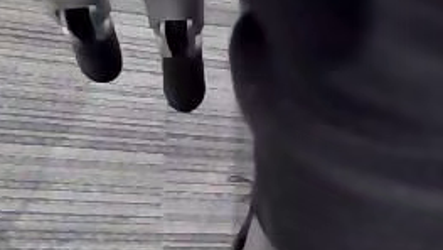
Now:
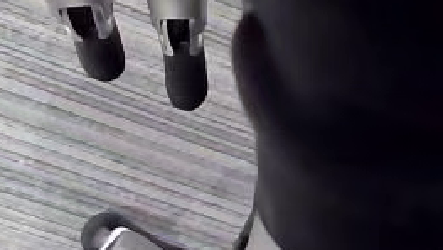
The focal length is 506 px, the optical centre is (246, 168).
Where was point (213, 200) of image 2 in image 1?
[44, 195]
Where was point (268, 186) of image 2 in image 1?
on the gripper
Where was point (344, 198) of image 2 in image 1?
on the gripper
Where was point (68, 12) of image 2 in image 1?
on the gripper
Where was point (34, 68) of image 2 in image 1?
out of view
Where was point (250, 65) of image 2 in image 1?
on the gripper
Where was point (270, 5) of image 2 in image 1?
on the gripper
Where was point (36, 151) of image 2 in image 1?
out of view
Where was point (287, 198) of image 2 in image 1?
on the gripper
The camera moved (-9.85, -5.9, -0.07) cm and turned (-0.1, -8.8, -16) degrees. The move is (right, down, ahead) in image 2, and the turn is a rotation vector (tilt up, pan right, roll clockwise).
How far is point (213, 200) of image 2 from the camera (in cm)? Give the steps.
Match in image 1: (44, 195)
Lens distortion: small
Corrected for the turn = (44, 195) rotated by (0.1, 8.8, 16) degrees = (129, 149)
Disparity in x = 129 - 213 = -84 px
Pixels from centre = 129 - 246 = -117 px
Depth = (focal length * move right - pixels from centre * move ahead) / disparity = (506 * (-9.85) - (-117) * (-0.07)) / (-84) = (-4984.1 - 8.19) / (-84) = -4992.29 / (-84) = 59.4 cm
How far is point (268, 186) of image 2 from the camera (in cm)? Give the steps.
Match in image 1: it moves with the camera, so can't triangulate
Estimated depth ~ 9.5 cm
